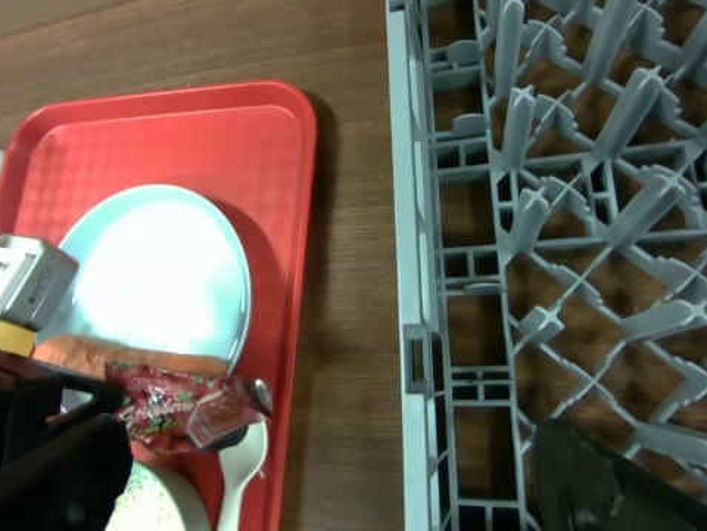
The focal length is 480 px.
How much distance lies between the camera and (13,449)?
196mm

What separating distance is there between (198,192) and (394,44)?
0.653ft

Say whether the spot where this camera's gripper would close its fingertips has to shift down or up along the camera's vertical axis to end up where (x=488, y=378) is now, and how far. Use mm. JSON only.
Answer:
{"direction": "down", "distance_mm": 31}

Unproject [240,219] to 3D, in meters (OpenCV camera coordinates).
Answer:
(-0.085, -0.035, 0.354)

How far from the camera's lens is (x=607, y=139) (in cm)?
26.7

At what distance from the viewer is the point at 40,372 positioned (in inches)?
8.84

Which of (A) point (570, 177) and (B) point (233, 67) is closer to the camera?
(A) point (570, 177)

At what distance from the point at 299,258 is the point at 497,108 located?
0.529 ft

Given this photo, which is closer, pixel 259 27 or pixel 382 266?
pixel 382 266

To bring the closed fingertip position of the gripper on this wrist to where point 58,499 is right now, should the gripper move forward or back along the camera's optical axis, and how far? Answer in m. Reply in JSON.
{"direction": "back", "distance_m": 0.025}

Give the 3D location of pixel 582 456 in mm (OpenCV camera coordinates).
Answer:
(37, 31, 79)

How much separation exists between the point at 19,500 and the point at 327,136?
32.1 centimetres

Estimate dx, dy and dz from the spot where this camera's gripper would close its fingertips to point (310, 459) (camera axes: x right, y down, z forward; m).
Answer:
(-0.022, 0.089, 0.210)

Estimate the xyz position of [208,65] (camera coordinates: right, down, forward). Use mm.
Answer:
(-124, -170, 399)

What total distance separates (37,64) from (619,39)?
0.503 metres

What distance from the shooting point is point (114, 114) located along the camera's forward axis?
40.2 centimetres

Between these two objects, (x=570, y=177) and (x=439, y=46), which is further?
(x=439, y=46)

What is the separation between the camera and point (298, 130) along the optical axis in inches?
14.10

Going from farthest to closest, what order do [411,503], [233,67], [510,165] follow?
[233,67]
[510,165]
[411,503]

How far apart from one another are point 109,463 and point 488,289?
0.746ft

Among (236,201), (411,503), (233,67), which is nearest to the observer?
(411,503)

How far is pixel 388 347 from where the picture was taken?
0.309 metres

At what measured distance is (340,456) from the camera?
0.300m

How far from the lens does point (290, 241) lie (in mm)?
339

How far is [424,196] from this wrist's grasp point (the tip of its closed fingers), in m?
0.166

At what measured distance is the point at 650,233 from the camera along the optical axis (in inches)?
10.61

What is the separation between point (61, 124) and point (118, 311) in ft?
0.642
